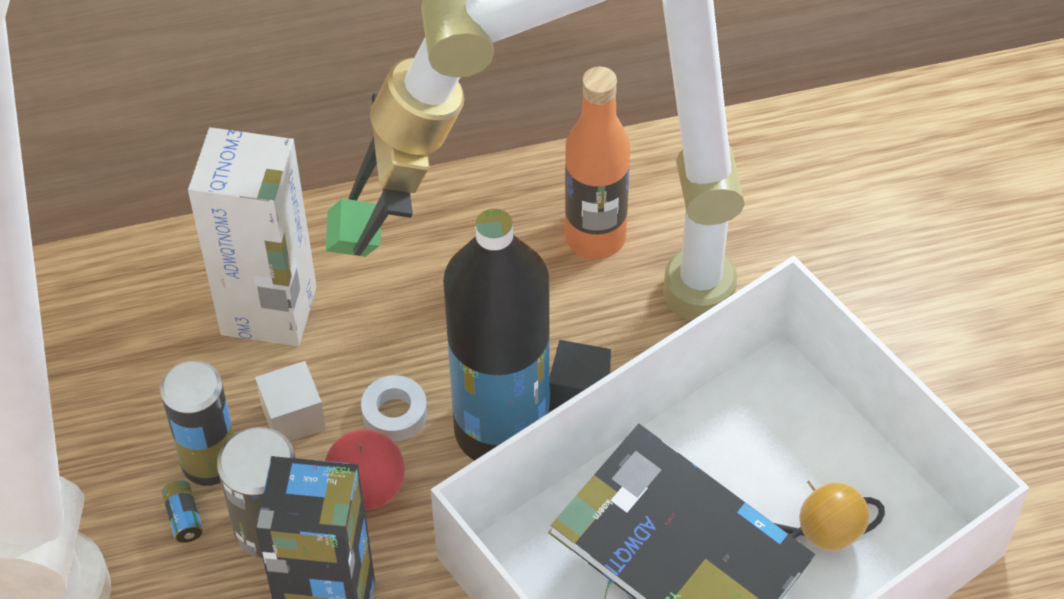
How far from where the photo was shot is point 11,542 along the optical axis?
175.1 centimetres

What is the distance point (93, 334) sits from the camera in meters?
2.044

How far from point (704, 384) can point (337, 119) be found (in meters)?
0.479

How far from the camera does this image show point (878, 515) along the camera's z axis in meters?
1.917

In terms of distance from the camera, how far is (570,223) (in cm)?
206.5

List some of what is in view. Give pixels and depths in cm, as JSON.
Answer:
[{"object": "book", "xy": [676, 530], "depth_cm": 182.5}, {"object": "bottle", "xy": [496, 335], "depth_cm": 178.0}]

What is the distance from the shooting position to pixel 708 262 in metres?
1.989

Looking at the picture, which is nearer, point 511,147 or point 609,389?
point 609,389

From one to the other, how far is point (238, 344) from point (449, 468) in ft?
0.799

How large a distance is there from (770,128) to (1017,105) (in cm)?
25.4

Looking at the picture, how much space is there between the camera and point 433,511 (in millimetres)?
1837

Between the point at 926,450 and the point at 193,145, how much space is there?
787 millimetres

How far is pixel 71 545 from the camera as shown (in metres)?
1.790

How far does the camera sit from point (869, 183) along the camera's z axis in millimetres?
2139

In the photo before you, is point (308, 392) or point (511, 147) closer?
point (308, 392)

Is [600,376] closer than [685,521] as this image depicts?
No

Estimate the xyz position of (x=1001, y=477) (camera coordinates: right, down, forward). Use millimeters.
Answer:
(396, 150, 1824)

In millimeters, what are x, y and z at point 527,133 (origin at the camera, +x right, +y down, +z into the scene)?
(-5, -175, 2279)
